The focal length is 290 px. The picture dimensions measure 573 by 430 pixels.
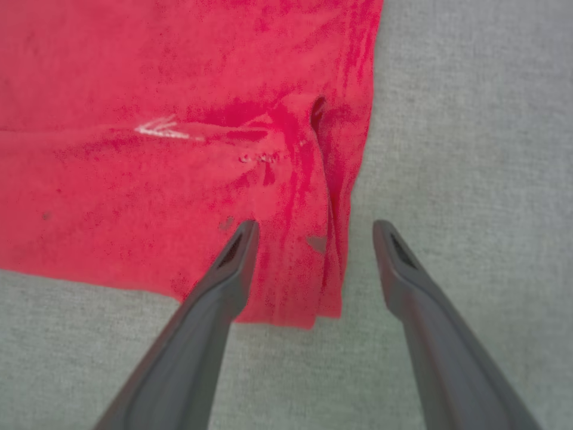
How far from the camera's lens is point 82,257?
0.14 metres

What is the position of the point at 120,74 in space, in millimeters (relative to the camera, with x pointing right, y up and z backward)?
(-80, 68, -145)

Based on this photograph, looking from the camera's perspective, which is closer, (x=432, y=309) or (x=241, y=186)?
(x=432, y=309)

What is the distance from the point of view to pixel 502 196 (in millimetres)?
126

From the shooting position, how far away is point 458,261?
12.6cm

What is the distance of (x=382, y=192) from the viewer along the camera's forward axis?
0.426ft

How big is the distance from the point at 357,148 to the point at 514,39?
100mm

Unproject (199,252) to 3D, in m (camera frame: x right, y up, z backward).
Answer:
(-0.038, -0.016, -0.133)

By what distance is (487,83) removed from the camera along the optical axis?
0.431 ft

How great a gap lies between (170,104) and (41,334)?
0.12 meters

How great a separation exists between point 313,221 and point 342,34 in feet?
0.30

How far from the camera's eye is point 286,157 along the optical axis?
0.431 ft

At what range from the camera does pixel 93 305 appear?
0.458 ft

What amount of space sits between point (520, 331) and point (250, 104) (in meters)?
0.16

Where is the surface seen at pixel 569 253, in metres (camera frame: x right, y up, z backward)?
(0.130, -0.018, -0.122)

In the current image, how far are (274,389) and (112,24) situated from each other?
19.3 cm

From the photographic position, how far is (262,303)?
0.429 feet

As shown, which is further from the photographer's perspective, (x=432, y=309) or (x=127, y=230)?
(x=127, y=230)

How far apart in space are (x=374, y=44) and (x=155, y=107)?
0.355ft

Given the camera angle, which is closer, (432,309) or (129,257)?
(432,309)

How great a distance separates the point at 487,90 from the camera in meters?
0.13
